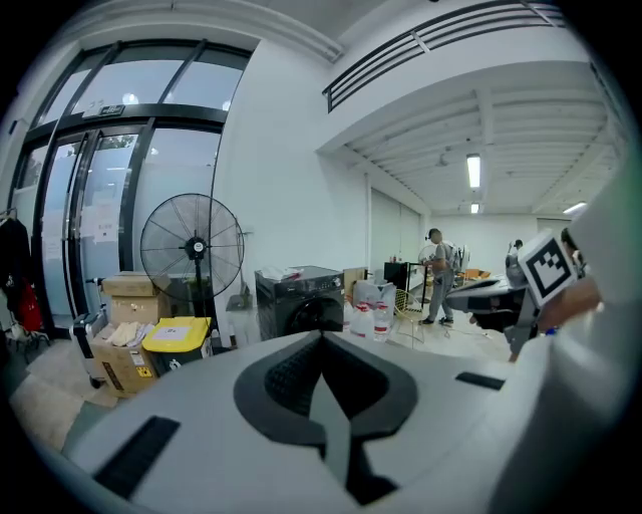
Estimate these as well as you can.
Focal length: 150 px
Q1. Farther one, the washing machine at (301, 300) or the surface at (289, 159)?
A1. the surface at (289, 159)

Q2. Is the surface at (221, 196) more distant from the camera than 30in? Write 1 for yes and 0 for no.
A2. 1

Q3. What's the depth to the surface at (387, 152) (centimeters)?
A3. roughly 213.6cm

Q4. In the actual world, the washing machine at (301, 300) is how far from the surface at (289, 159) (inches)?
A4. roughly 65.6in

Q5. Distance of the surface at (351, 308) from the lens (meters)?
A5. roughly 1.805m

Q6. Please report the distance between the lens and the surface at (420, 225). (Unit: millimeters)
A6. roughly 4989mm

